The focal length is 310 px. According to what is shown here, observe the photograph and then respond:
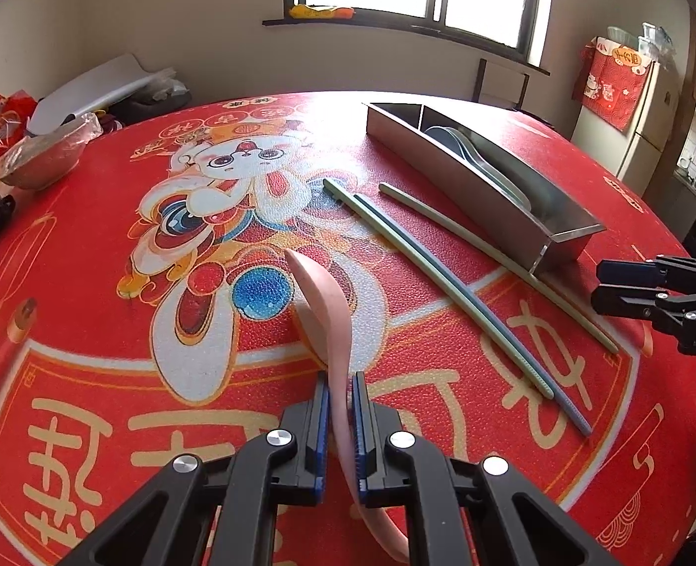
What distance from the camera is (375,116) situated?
1.037ft

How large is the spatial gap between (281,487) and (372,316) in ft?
0.351

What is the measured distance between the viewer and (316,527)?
88mm

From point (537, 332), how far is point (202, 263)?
0.695ft

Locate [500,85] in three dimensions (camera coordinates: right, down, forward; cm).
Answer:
(82.7, -108.0, 124.6)

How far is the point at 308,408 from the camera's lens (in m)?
0.093

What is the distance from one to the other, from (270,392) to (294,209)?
0.462 ft

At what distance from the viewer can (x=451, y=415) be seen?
0.403ft

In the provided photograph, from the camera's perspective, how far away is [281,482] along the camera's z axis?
0.061 m

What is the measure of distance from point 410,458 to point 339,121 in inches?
16.22

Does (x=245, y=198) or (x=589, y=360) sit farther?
(x=245, y=198)

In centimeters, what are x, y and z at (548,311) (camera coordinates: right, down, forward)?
(13.2, 1.7, 16.9)

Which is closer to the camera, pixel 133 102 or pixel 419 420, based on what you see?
pixel 419 420

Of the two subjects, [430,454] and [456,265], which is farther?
[456,265]

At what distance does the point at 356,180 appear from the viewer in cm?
25.8

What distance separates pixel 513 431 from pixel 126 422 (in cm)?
18.4

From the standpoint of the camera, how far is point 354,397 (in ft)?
0.322

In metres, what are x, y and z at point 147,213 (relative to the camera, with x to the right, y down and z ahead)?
(-0.170, -0.063, 0.217)

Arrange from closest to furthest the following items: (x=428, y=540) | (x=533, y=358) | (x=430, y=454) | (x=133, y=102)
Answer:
(x=428, y=540) < (x=430, y=454) < (x=533, y=358) < (x=133, y=102)

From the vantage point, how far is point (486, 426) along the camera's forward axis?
11.9 centimetres

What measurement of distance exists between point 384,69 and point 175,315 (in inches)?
54.37

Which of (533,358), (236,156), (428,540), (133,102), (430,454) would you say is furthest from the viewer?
(133,102)

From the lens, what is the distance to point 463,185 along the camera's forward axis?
0.739ft
